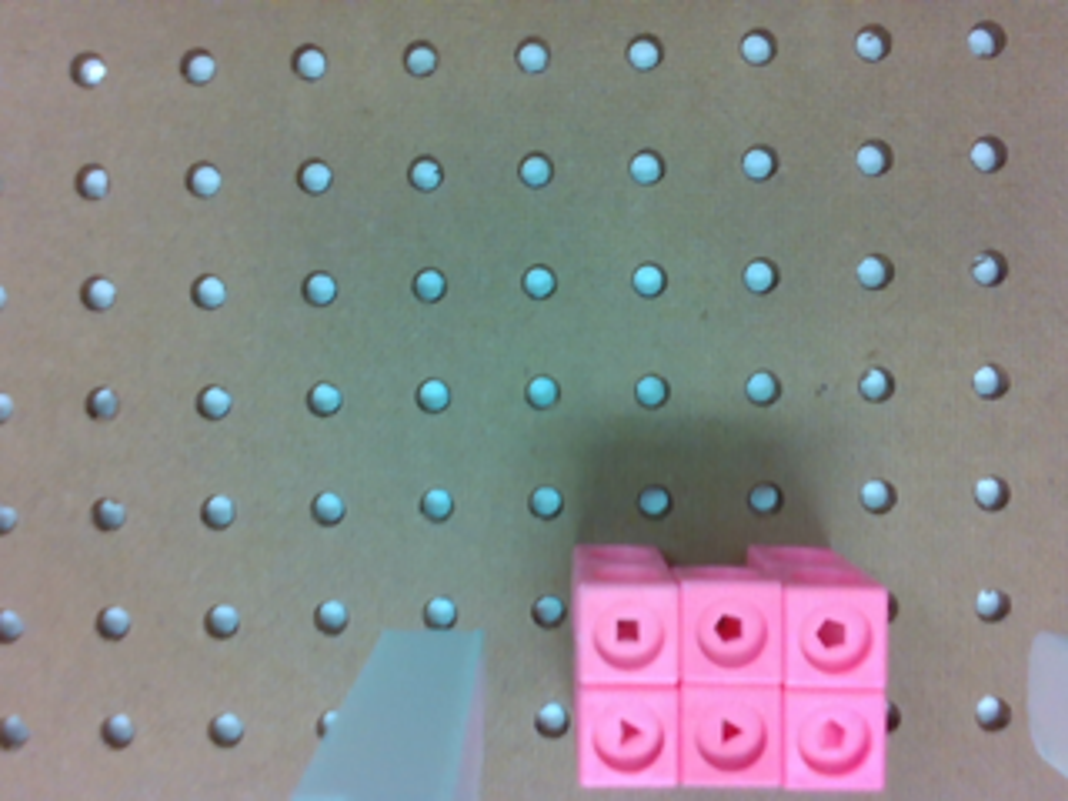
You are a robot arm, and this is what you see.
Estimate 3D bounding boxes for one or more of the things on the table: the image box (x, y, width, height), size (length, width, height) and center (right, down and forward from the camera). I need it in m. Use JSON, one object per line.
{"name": "pink plastic block", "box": [571, 551, 107, 133], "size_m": [0.021, 0.019, 0.043], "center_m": [0.017, 0.042, 0.215]}

